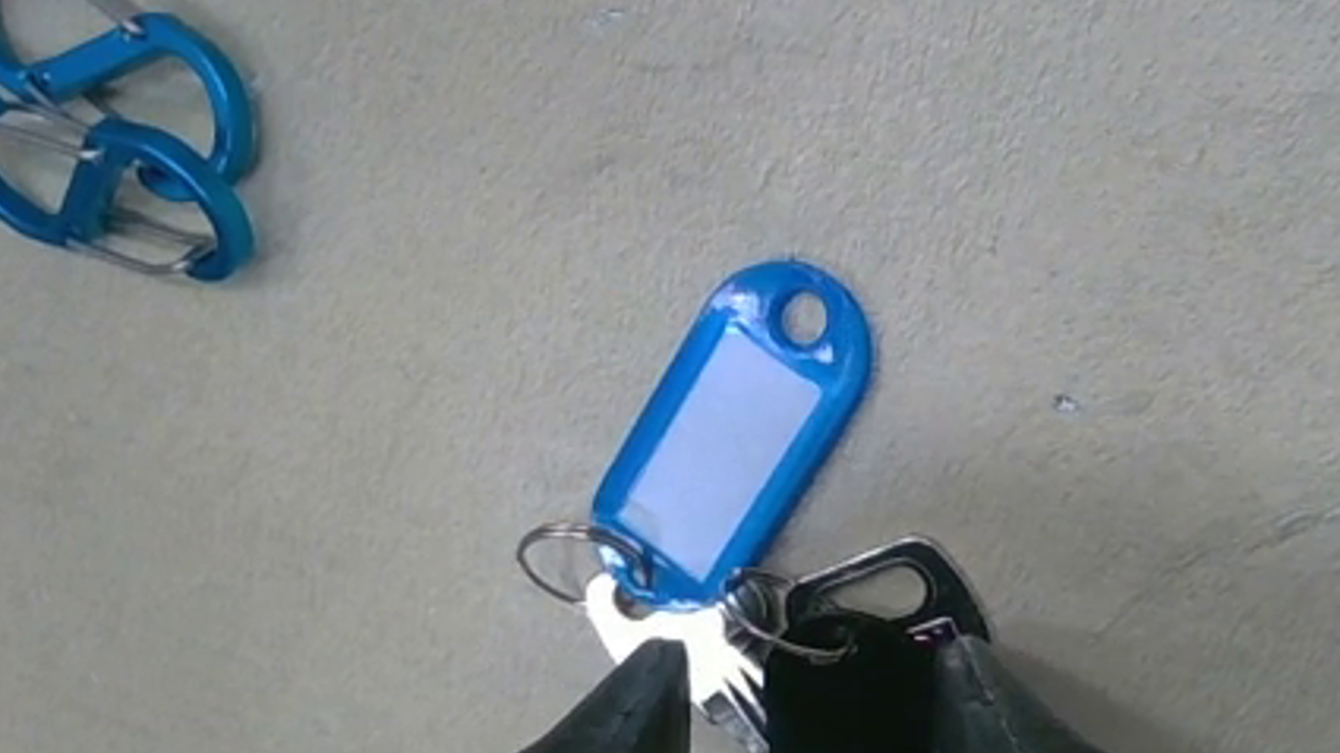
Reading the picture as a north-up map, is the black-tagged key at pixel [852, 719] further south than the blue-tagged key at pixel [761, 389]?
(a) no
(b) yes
b
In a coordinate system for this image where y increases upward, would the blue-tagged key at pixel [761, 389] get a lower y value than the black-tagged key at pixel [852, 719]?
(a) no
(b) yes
a
